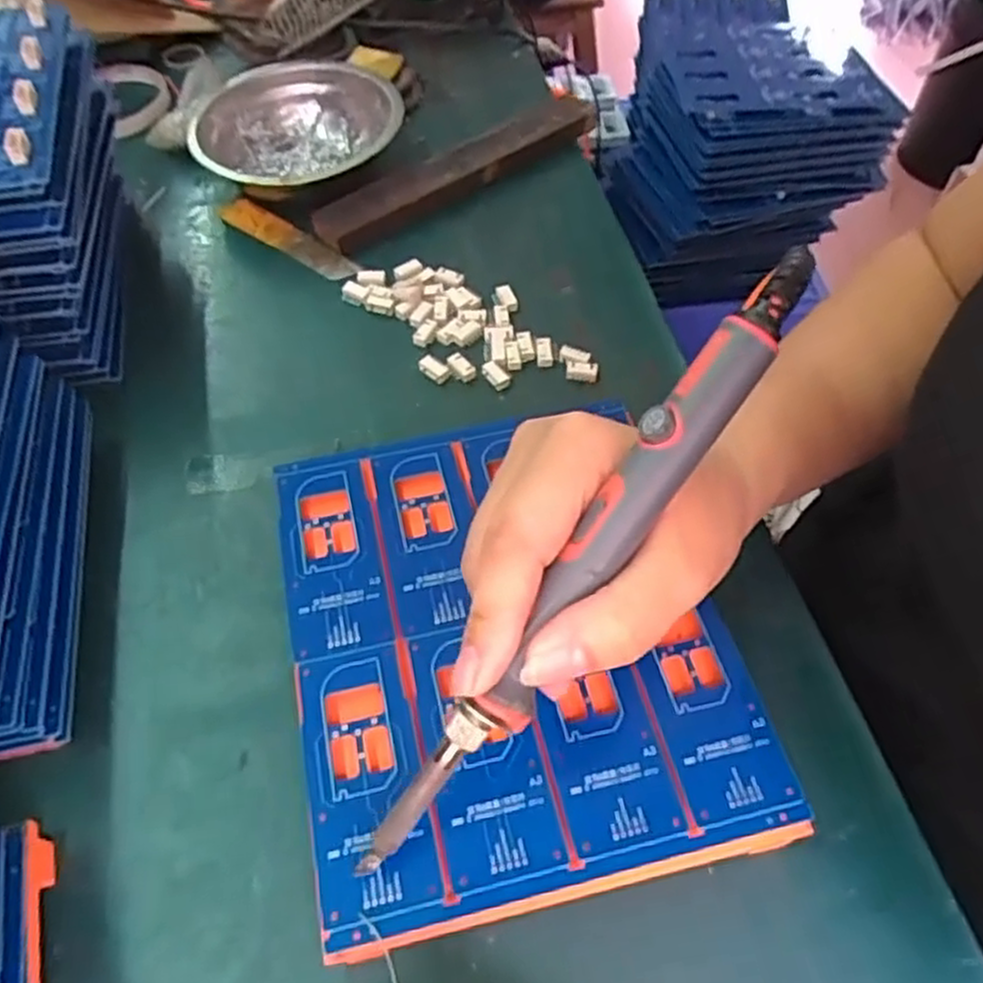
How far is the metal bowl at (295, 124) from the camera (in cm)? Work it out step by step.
Edge pixels: (188, 124), (401, 124)
Real size across the line of sight ≈ 13.1 cm
Size in pixels = 401 - 188 = 213 px
Focal length ≈ 770 px
Distance = focal length · real size / size in pixels = 770 · 13.1 / 213 = 47.4 cm
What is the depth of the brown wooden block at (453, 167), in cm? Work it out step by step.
Edge pixels: (318, 239), (590, 104)
Real size across the line of sight ≈ 18.8 cm
Size in pixels = √((590 - 318)² + (239 - 104)²) = 304 px
Distance = focal length · real size / size in pixels = 770 · 18.8 / 304 = 47.6 cm
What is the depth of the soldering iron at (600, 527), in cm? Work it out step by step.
Edge pixels: (794, 246), (371, 870)
Real size across the line of sight ≈ 21.2 cm
Size in pixels = √((794 - 371)² + (870 - 246)²) = 754 px
Distance = focal length · real size / size in pixels = 770 · 21.2 / 754 = 21.6 cm
